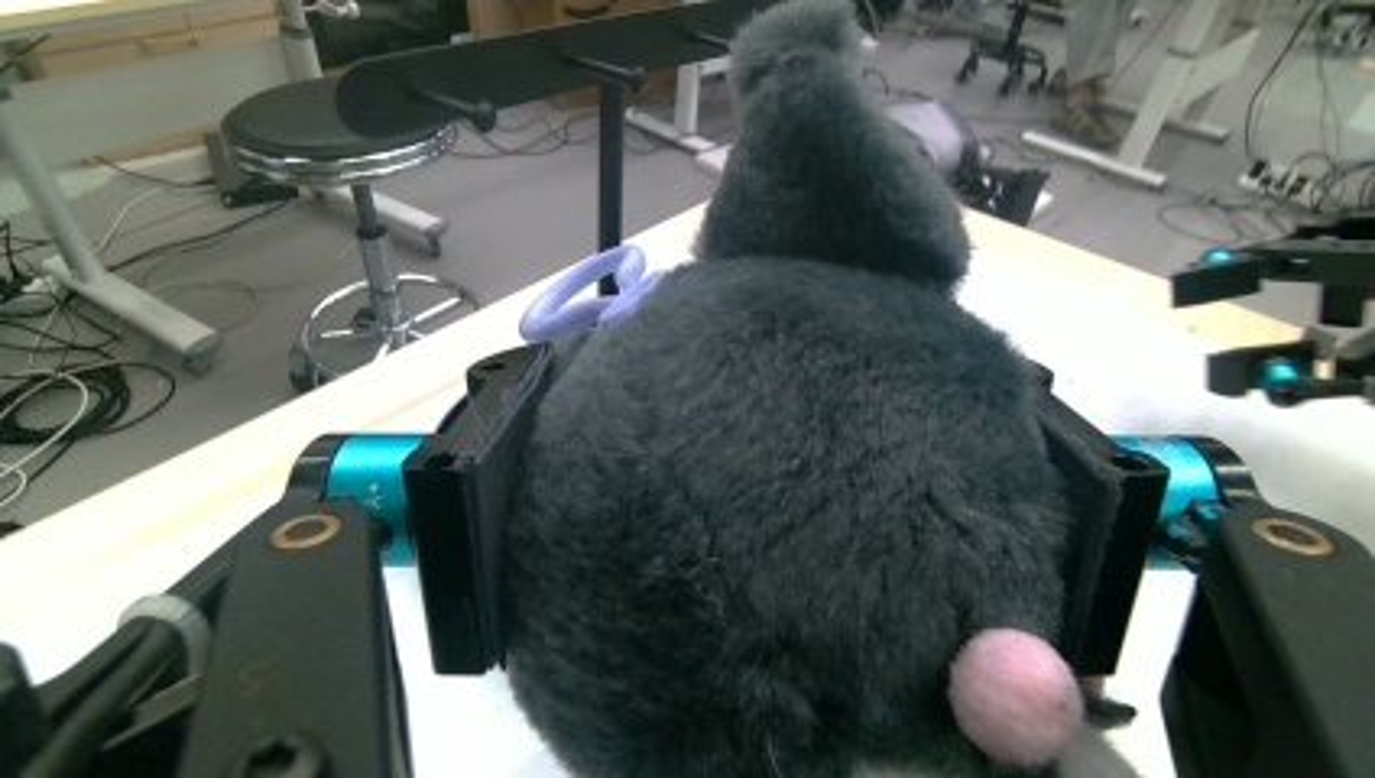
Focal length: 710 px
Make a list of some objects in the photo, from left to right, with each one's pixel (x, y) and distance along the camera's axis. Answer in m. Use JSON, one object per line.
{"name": "power strip", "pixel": [43, 293], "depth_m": 1.411}
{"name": "black round stool", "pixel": [290, 134], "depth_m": 0.938}
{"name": "black metal rack", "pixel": [471, 82], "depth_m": 0.237}
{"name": "power strip", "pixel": [1269, 179], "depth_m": 2.456}

